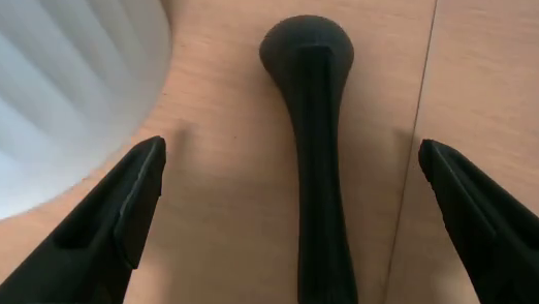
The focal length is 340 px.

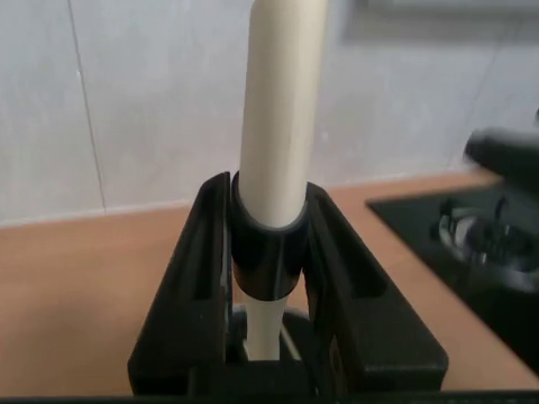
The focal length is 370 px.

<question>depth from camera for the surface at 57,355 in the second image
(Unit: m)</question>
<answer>0.383 m</answer>
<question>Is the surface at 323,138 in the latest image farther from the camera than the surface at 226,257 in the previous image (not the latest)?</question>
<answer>Yes</answer>
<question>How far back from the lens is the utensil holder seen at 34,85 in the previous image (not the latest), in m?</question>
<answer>0.134 m</answer>
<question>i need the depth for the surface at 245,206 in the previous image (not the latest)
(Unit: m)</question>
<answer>0.151 m</answer>
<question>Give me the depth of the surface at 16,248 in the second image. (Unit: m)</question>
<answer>0.498 m</answer>
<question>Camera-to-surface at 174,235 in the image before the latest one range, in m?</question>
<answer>0.145 m</answer>
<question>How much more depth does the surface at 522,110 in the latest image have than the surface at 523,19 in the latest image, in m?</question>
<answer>0.183 m</answer>
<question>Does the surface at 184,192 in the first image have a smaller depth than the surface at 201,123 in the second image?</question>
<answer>Yes</answer>
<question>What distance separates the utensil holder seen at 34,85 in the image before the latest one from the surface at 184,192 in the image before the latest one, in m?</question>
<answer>0.074 m</answer>
